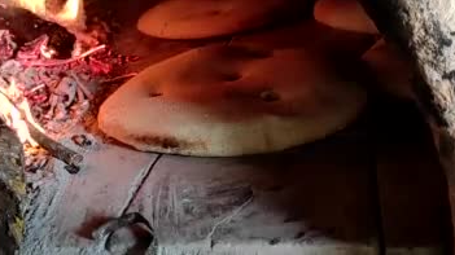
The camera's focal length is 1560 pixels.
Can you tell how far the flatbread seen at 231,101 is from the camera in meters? Approx. 1.59 metres.
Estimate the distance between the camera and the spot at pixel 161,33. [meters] Approx. 1.79 metres.
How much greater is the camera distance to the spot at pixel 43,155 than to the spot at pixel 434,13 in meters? Approx. 0.28 metres.
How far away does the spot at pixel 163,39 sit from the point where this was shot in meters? Approx. 1.81 metres.
